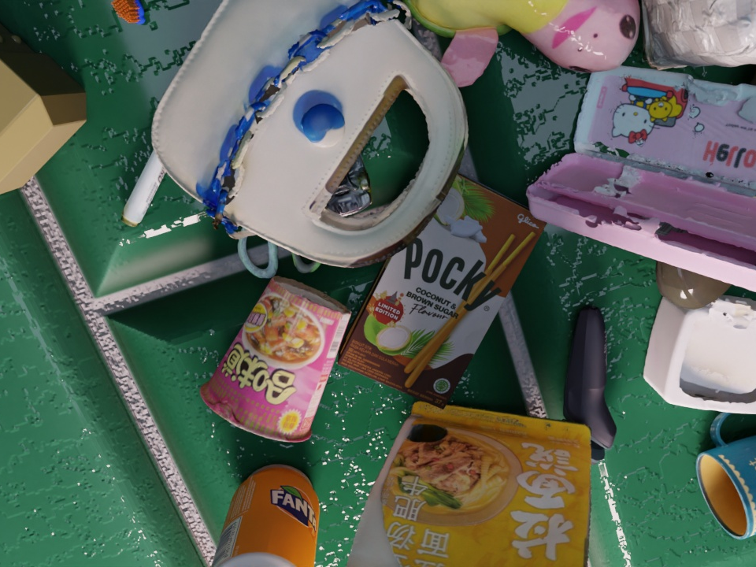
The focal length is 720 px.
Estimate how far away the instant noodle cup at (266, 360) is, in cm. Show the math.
Edges: (307, 285), (245, 431)
True size ≈ 12.9 cm
Apparent size = √((307 - 245)² + (431 - 285)²) = 159 px
Distance from the camera = focal length · true size / apparent size = 720 · 12.9 / 159 = 58.4 cm
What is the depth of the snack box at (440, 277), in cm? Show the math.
Edges: (494, 191), (389, 386)
True size ≈ 18.7 cm
Apparent size = √((494 - 389)² + (386 - 191)²) = 221 px
Distance from the camera = focal length · true size / apparent size = 720 · 18.7 / 221 = 60.9 cm
